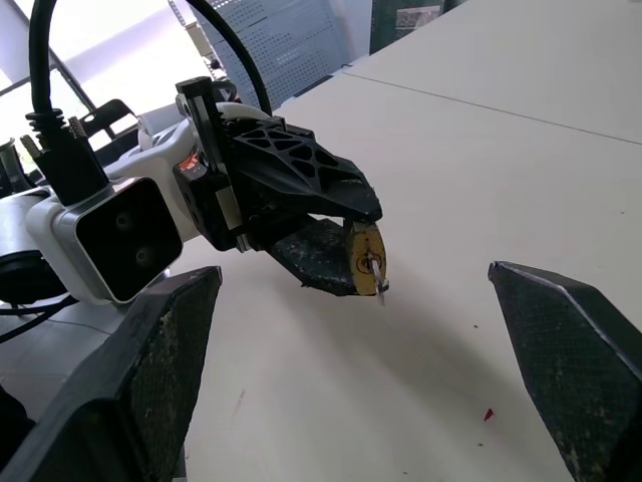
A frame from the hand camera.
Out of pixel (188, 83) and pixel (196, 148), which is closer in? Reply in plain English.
The nearer one is pixel (188, 83).
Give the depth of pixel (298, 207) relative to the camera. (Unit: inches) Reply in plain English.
Looks like 5.2 inches.
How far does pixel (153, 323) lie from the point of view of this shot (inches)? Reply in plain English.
Roughly 2.6 inches from the viewpoint.
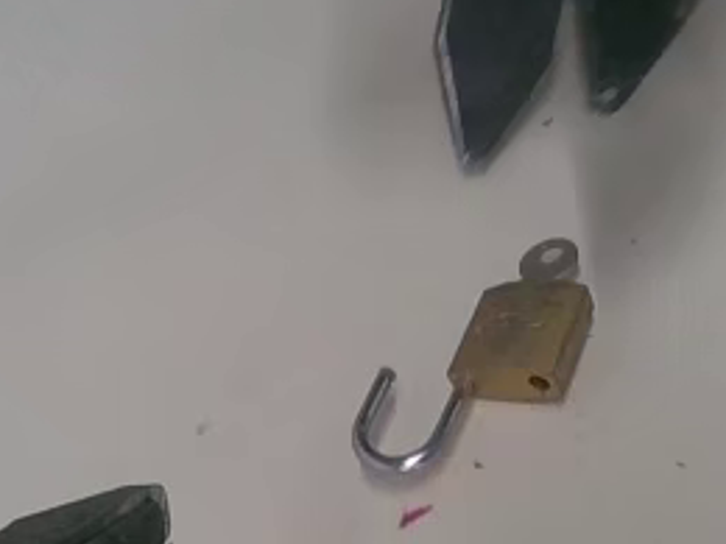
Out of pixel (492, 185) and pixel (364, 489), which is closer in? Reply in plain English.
The nearer one is pixel (364, 489).
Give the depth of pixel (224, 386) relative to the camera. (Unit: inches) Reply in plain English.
Looks like 9.3 inches.
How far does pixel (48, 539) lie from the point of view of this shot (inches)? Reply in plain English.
Roughly 3.2 inches from the viewpoint.
